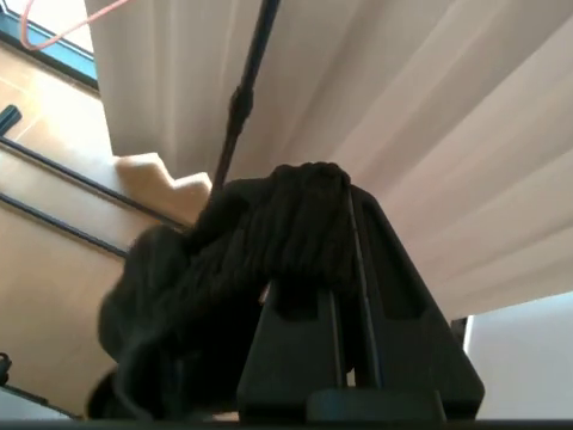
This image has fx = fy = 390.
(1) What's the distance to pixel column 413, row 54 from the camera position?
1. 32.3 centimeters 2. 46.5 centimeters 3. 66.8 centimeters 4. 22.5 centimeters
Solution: 3
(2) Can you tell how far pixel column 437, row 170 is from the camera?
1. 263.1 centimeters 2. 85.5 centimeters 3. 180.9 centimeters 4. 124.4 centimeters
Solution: 2
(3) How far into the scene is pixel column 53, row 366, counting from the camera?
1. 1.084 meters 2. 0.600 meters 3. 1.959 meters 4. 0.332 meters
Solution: 1
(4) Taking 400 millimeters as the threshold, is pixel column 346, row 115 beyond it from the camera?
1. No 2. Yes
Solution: 2
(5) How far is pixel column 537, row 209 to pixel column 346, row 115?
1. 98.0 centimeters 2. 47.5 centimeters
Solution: 2
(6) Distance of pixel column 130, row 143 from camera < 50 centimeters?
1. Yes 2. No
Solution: 2
